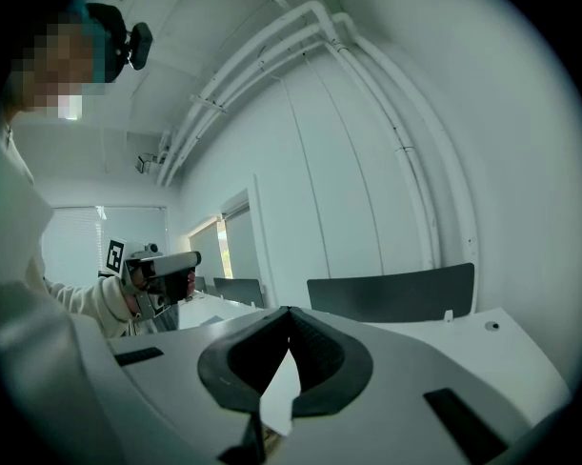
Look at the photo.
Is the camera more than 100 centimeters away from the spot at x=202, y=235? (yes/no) yes
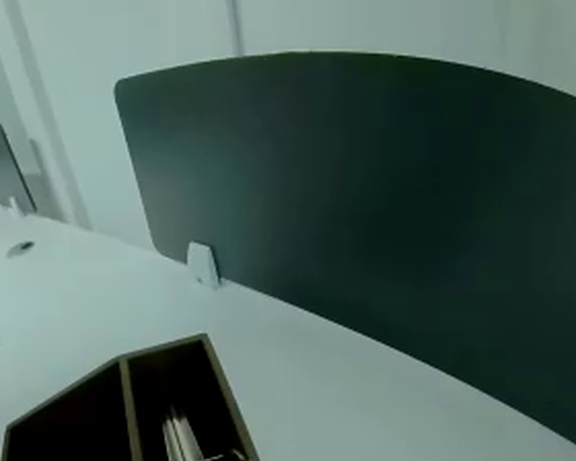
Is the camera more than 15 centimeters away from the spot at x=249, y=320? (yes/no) yes
